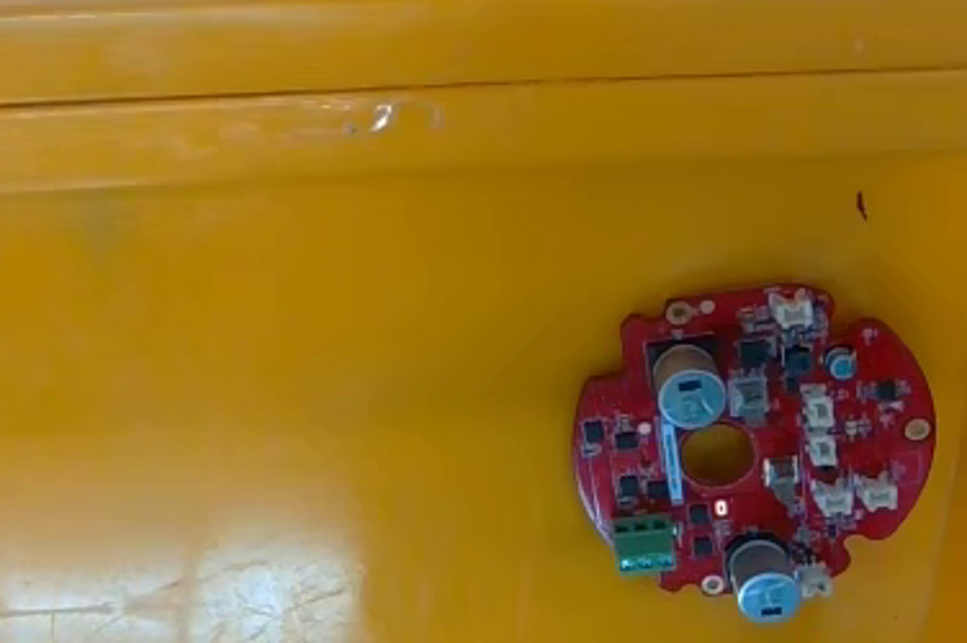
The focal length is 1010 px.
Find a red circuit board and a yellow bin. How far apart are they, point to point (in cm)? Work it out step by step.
Red circuit board: at (860, 420), depth: about 25.5 cm
Yellow bin: at (243, 75), depth: about 16.9 cm
Offset across the image: about 15.9 cm
Depth offset = 25.5 - 16.9 = 8.6 cm
Distance = sqrt(offset across the image^2 + depth offset^2) = sqrt(15.9^2 + 8.6^2) = 18.1 cm
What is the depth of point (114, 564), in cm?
28.2
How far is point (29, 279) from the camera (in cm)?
25.0
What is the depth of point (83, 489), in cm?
27.2
